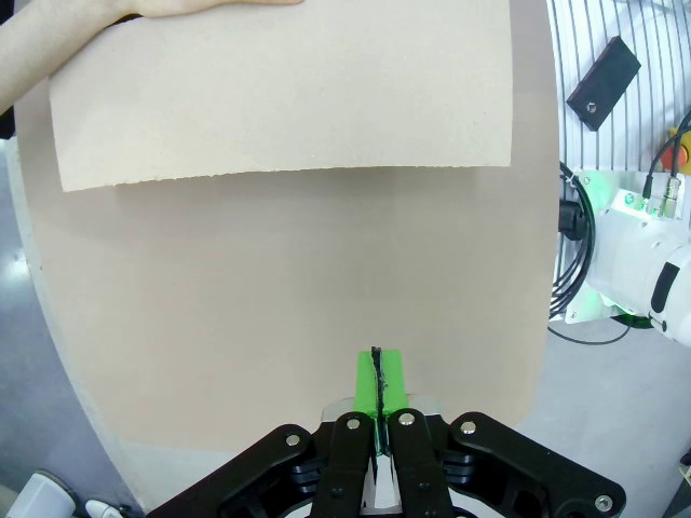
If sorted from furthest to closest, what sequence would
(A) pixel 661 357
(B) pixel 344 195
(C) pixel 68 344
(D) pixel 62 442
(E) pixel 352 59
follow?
(D) pixel 62 442
(A) pixel 661 357
(C) pixel 68 344
(B) pixel 344 195
(E) pixel 352 59

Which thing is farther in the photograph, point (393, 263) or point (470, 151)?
point (393, 263)

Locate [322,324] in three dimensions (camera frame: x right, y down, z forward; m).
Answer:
(-0.022, 0.064, 0.404)

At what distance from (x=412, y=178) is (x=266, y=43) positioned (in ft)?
0.633

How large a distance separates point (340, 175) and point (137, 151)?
0.609 ft

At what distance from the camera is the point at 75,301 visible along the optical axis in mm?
405

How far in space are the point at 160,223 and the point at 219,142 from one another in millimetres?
192

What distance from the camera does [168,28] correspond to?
0.194 meters

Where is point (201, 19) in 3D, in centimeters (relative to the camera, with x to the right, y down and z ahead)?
(-8.6, -14.7, 19.4)

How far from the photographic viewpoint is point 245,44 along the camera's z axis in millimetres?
201

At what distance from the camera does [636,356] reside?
1259 mm

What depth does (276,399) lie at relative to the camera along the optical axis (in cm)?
43.9

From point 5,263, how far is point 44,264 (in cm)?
157.6

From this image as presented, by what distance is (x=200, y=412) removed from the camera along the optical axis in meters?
0.452

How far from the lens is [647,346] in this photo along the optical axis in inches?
48.89

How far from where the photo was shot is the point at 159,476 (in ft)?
5.744

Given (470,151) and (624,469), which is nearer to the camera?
(470,151)

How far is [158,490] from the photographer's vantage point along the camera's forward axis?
1797mm

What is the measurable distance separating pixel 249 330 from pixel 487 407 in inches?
11.86

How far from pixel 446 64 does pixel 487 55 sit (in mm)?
29

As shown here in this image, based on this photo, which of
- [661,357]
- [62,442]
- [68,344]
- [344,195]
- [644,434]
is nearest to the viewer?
[344,195]

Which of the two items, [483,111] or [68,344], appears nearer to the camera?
[483,111]

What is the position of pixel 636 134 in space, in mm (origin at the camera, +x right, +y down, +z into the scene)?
(449, -197, 454)
